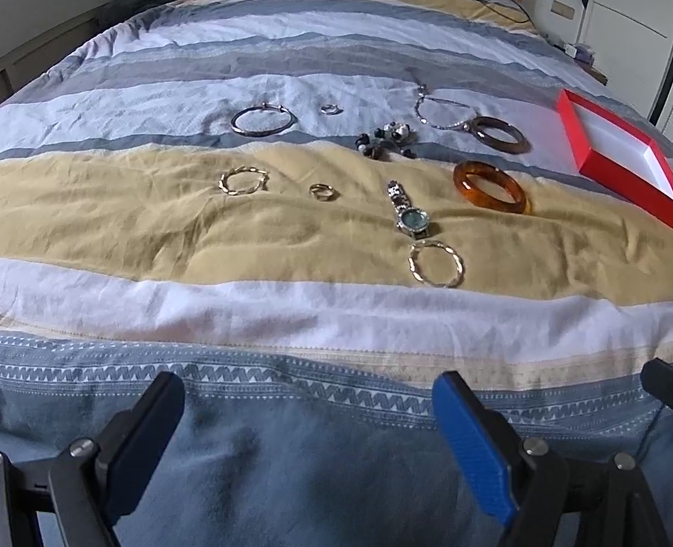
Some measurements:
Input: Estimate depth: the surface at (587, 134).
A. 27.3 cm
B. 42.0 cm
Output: B
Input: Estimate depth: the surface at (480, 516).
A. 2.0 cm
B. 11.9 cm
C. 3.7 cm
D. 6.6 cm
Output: B
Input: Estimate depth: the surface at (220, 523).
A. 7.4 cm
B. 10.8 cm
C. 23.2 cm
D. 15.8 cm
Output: B
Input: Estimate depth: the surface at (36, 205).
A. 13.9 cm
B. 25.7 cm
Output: B
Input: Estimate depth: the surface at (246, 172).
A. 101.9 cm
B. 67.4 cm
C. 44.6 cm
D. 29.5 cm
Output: D
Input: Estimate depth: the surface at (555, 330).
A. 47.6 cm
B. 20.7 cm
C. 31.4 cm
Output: B
